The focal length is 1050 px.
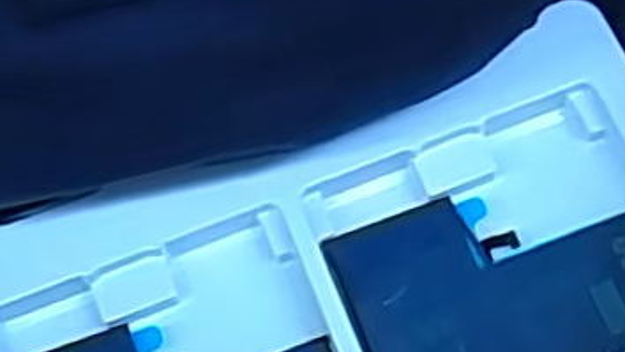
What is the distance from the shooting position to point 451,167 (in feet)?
1.027

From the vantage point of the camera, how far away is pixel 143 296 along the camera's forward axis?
0.305m

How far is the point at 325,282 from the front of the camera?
296 millimetres

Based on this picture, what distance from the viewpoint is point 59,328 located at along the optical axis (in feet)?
1.003

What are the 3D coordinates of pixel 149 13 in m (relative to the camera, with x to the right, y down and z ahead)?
(-0.037, -0.037, 0.240)

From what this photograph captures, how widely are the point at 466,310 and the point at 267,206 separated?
0.211 feet

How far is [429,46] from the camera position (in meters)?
0.265

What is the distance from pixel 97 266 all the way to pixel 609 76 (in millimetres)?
160

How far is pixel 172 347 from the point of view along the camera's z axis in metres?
0.299

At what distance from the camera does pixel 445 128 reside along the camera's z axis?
310 millimetres

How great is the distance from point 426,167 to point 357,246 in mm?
32

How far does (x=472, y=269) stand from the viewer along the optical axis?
11.84 inches

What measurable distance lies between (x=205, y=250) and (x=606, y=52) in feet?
0.439

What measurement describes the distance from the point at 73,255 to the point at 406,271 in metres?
0.096

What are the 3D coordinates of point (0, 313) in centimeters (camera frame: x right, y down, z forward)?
(-8.9, 3.9, 30.4)

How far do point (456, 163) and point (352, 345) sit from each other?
0.213 ft

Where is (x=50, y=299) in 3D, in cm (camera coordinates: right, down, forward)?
(-7.6, 3.6, 30.7)

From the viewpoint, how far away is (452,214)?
0.307m
